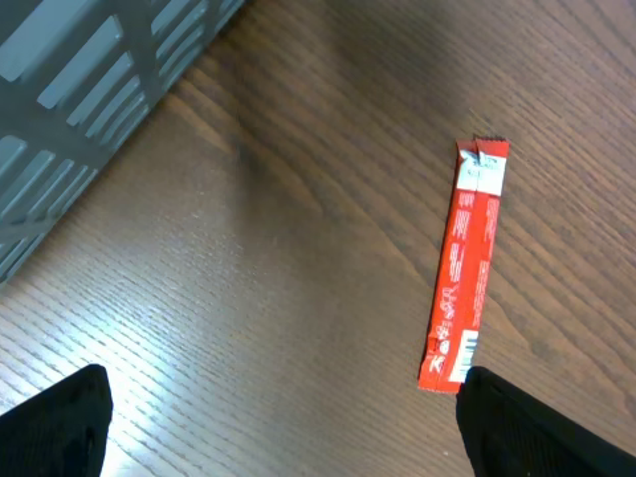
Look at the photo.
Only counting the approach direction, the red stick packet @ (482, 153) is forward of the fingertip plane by 188 mm.
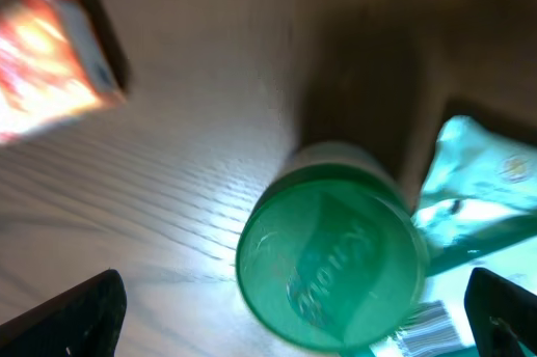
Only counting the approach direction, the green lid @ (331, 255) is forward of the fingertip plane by 19 mm.
